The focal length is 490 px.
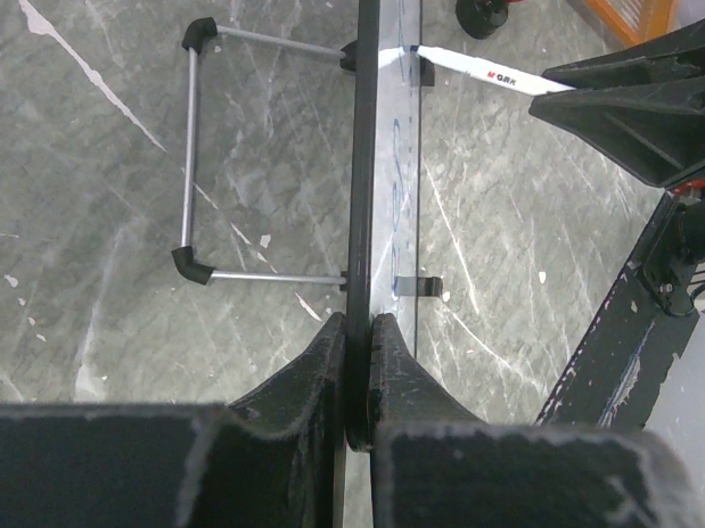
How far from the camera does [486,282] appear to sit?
383mm

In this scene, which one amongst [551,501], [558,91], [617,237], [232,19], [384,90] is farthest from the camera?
[617,237]

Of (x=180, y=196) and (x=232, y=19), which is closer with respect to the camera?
(x=180, y=196)

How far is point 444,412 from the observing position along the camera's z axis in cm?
7.8

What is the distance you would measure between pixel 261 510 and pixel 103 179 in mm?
261

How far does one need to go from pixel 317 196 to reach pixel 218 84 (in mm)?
89

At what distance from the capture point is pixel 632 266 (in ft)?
1.546

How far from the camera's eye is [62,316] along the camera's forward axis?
252 mm

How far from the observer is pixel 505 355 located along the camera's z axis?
383 mm

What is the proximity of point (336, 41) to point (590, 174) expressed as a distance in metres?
0.276

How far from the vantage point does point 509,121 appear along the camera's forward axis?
1.358 feet

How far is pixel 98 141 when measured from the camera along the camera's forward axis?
267mm

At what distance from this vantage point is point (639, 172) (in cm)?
24.2

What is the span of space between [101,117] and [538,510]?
294 mm

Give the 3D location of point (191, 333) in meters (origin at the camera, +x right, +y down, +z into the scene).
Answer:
(-0.088, 0.039, 0.279)

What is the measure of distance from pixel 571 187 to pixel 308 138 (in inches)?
10.27

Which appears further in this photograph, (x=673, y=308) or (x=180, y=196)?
(x=673, y=308)

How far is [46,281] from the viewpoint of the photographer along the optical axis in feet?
0.821

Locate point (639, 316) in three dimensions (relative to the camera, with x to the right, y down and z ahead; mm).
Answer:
(284, 52, 466)

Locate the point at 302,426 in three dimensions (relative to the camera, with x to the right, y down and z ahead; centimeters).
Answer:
(-0.7, 2.3, 7.0)

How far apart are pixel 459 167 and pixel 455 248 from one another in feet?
0.214

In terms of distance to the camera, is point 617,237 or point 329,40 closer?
point 329,40

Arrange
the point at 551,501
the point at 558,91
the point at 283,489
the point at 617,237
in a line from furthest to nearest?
the point at 617,237
the point at 558,91
the point at 283,489
the point at 551,501
